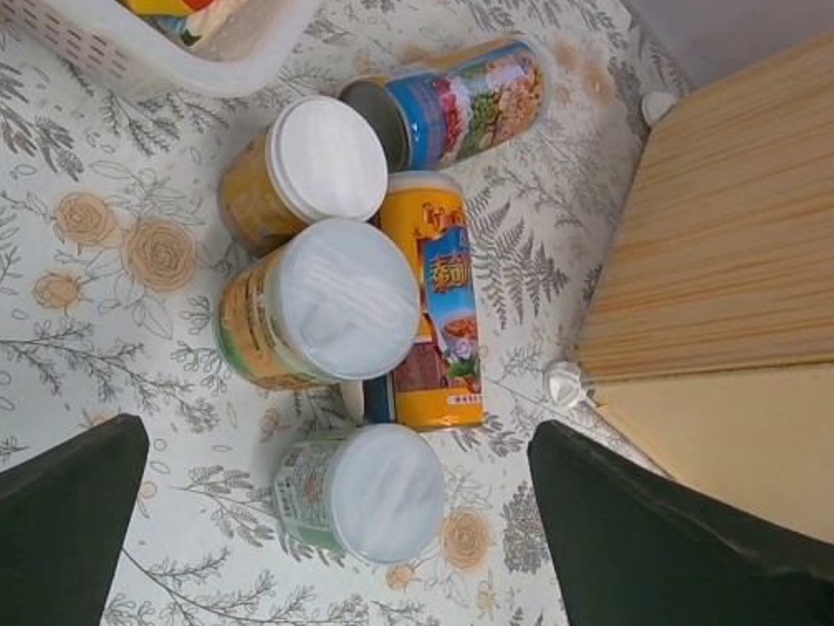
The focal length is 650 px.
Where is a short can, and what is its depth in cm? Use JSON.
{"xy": [359, 491], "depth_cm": 30.2}
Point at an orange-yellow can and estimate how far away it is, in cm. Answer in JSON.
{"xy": [432, 391], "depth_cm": 34.5}
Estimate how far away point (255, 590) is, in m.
0.341
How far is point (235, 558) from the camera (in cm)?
33.7
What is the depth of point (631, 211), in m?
0.537
